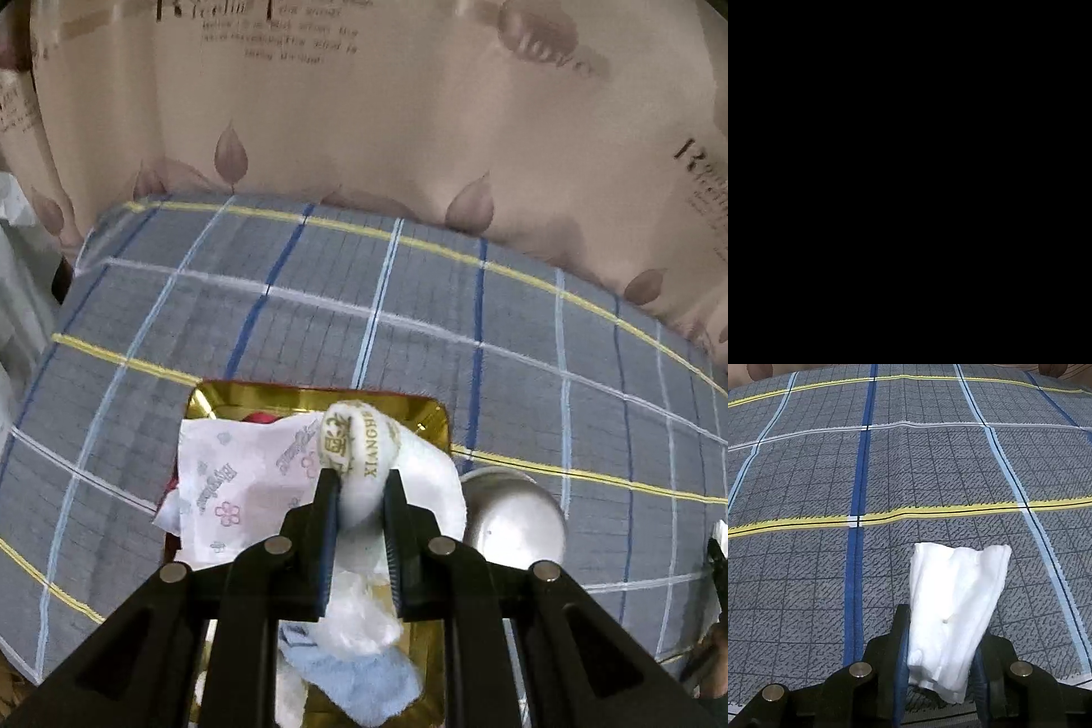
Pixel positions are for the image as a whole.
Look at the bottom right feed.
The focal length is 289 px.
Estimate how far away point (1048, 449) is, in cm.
22.0
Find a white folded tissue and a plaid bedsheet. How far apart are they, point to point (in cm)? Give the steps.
White folded tissue: at (956, 598), depth ≈ 10.9 cm
Plaid bedsheet: at (751, 598), depth ≈ 12.6 cm
Difference in the image plane ≈ 10.5 cm
Depth difference = 12.6 - 10.9 = 1.7 cm
Distance = √(difference in the image plane² + depth difference²) = √(10.5² + 1.7²) = 10.6 cm
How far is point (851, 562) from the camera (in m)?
0.145
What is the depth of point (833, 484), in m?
0.183
